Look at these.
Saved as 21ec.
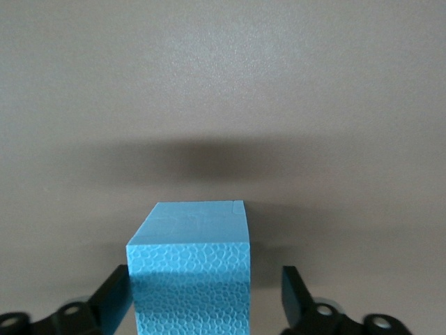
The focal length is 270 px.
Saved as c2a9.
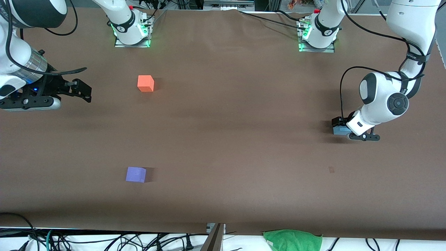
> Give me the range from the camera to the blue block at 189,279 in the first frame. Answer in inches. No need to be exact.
around 5 inches
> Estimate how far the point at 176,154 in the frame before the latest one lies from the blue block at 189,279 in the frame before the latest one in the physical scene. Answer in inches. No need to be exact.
around 3 inches
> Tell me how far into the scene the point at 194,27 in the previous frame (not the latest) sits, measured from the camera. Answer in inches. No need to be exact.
around 6 inches
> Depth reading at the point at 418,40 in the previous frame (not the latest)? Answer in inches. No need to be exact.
around 6 inches
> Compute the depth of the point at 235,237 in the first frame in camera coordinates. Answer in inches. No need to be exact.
around 5 inches
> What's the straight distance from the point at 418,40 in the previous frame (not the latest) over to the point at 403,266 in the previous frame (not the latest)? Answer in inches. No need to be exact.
around 6 inches
